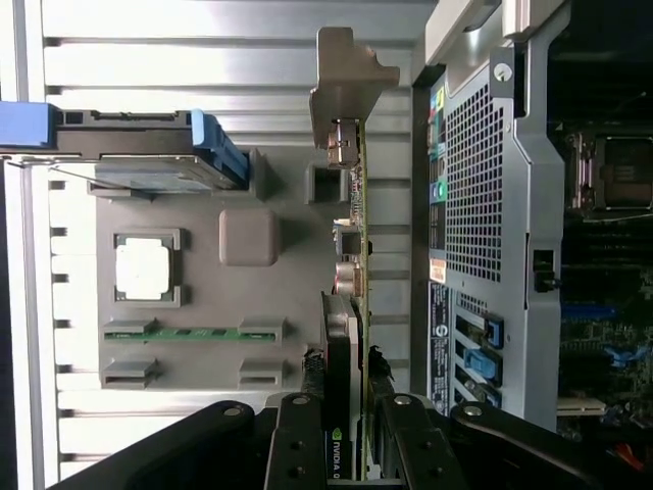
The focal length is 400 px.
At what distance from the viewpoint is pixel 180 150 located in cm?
19.0

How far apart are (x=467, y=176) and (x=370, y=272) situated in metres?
0.131

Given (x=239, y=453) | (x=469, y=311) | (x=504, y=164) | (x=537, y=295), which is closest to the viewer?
(x=239, y=453)

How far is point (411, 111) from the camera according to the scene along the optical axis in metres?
0.333

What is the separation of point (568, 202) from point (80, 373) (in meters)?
0.447

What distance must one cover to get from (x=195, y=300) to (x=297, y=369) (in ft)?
0.345

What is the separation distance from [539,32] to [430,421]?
0.192 meters

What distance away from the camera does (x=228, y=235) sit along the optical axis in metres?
0.203

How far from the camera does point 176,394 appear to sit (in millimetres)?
351

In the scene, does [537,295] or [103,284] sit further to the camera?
[103,284]

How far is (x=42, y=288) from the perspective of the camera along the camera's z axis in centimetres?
34.6

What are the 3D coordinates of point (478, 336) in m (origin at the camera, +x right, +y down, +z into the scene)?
(0.096, 0.055, 0.252)

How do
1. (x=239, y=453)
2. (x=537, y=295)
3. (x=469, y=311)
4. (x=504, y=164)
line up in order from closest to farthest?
1. (x=239, y=453)
2. (x=537, y=295)
3. (x=504, y=164)
4. (x=469, y=311)

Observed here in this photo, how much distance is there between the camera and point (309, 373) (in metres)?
0.139

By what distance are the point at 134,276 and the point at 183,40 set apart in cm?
20.4

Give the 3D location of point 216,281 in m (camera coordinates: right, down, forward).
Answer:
(-0.093, 0.027, 0.343)

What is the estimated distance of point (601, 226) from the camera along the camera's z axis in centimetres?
33.5

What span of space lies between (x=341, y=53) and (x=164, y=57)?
0.930 ft

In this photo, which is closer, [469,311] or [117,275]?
[469,311]

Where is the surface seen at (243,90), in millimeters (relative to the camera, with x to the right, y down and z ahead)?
(-71, -137, 343)

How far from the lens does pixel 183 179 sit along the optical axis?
0.254 meters

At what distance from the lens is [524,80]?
19.8 cm

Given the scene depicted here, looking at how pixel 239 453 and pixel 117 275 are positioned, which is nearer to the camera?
pixel 239 453
